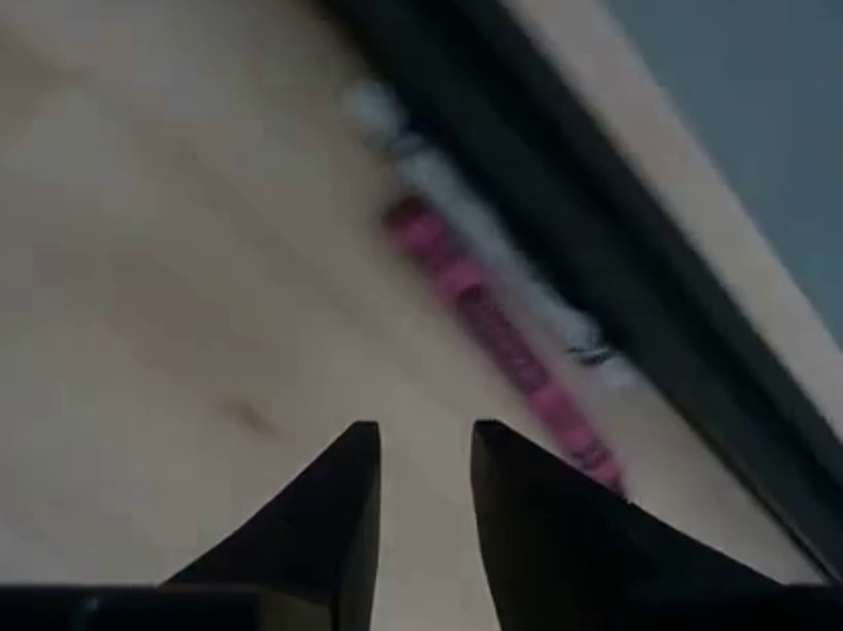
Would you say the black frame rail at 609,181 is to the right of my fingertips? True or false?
True.
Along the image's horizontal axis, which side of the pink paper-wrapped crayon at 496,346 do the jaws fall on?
Left.
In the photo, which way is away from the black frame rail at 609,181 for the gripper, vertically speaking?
Down.
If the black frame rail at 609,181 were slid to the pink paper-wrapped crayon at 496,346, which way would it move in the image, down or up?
Down.
